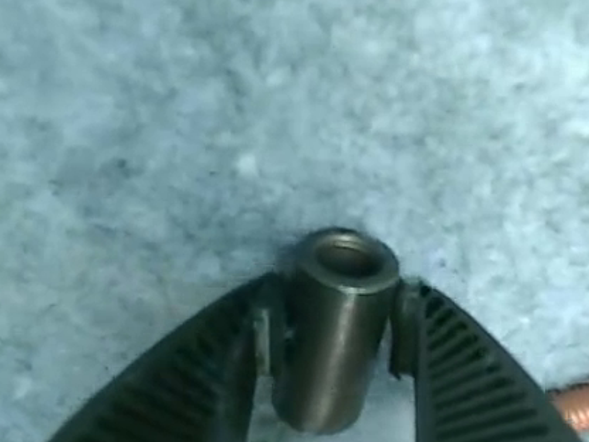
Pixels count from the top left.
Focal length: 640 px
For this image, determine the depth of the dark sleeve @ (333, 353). 11.0 cm
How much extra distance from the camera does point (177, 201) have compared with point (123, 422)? 2.6 cm
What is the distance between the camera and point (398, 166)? 10.5 cm
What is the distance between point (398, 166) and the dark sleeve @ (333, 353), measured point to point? 3.4 cm
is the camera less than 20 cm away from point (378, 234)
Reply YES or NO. YES
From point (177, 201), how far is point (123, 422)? 3.9 cm
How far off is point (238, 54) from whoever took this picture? 9.7 cm
